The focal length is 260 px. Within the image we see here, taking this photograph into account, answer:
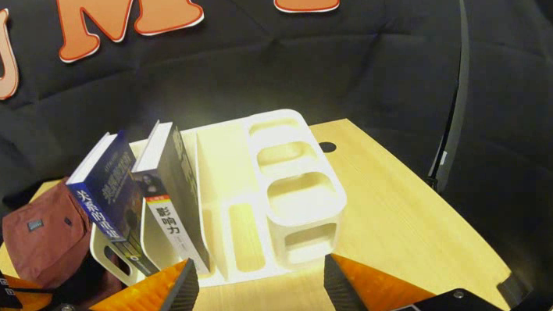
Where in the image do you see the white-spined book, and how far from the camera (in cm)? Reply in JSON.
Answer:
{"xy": [174, 223], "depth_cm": 28.4}

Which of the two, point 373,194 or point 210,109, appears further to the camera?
point 210,109

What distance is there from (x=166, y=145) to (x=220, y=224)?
0.233 metres

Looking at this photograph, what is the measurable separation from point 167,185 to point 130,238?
0.136m

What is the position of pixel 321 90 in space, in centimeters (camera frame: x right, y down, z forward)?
(12.5, -19.9, 65.6)

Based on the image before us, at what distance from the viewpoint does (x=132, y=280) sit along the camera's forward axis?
1.066ft

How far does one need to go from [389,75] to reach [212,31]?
19.67 inches

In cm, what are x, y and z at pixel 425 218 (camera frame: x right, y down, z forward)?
(27.8, 12.9, 39.4)

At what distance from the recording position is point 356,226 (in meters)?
0.412

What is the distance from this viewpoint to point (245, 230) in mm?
438

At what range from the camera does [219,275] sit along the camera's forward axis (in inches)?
13.74

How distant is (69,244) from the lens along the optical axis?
1.087ft

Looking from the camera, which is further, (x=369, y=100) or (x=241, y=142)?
(x=369, y=100)

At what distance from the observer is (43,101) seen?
437mm

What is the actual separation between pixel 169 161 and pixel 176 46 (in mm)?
335

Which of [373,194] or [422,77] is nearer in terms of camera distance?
[373,194]

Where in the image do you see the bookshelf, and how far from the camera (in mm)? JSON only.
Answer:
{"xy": [248, 211], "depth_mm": 478}

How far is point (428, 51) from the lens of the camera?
58.6 centimetres

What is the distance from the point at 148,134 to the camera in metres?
0.602
